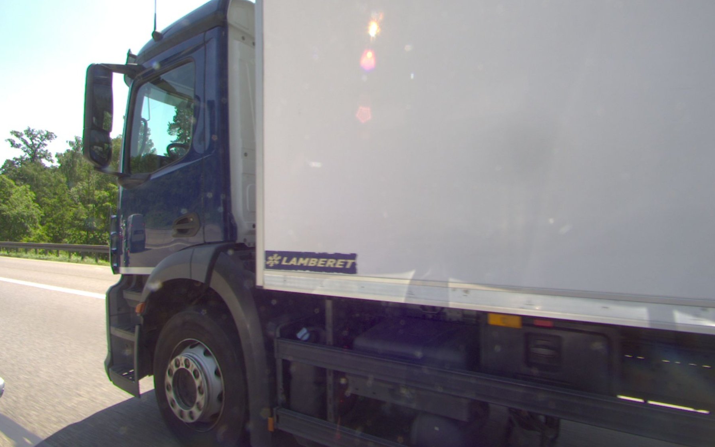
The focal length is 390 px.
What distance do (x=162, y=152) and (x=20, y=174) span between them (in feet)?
281

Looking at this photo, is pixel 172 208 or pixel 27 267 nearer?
pixel 172 208

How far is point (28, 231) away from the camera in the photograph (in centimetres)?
4315

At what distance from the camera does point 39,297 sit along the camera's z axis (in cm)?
852

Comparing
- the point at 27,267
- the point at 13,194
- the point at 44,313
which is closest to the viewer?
the point at 44,313

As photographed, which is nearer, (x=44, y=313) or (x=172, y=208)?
(x=172, y=208)

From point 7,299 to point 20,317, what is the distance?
2.37m

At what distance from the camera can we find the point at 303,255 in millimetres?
1961

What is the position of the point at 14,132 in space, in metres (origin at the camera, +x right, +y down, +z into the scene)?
(-61.37, -15.52, 69.04)

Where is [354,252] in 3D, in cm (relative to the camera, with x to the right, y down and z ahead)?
(-2, 13, 173)

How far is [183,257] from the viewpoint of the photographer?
2.68 m

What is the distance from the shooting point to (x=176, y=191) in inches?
104

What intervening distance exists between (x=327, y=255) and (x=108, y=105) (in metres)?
1.99

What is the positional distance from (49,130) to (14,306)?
84.6m

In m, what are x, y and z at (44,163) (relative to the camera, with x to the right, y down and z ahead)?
(-51.09, -9.45, 63.16)

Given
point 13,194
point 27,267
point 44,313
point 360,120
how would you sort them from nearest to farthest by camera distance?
point 360,120 < point 44,313 < point 27,267 < point 13,194

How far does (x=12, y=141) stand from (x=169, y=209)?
89.2 m

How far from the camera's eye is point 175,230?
2.73m

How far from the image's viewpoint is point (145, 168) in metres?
2.94

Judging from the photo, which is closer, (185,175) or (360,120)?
(360,120)

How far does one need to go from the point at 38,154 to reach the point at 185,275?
91936mm

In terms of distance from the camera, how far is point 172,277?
2528 millimetres

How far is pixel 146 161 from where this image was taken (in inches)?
117
